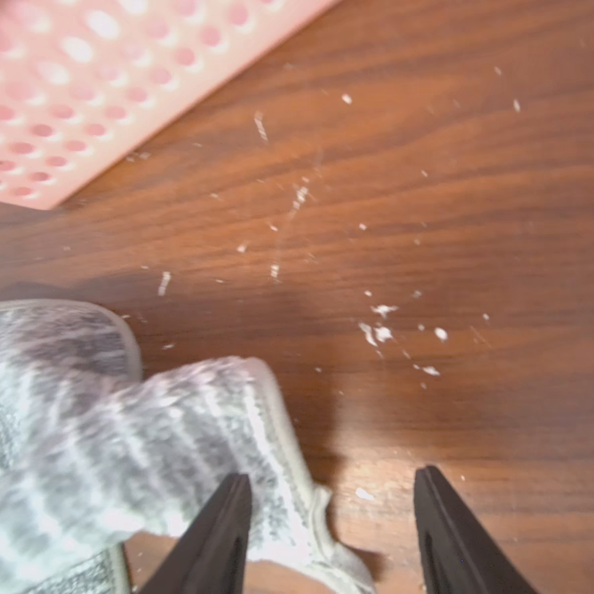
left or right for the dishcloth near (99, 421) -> Left, I think.
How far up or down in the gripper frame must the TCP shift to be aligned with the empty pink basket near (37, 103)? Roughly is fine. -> It's 9 cm up in the gripper's frame.
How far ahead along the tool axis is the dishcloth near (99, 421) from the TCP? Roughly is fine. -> 3 cm more.
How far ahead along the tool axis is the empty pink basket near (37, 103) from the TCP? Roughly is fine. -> 10 cm forward.
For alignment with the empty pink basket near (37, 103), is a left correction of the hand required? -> yep
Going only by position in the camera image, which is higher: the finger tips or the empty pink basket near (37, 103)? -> The empty pink basket near (37, 103) is higher in the camera image.
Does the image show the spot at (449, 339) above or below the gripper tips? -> The spot at (449, 339) appears above the gripper tips in the image.
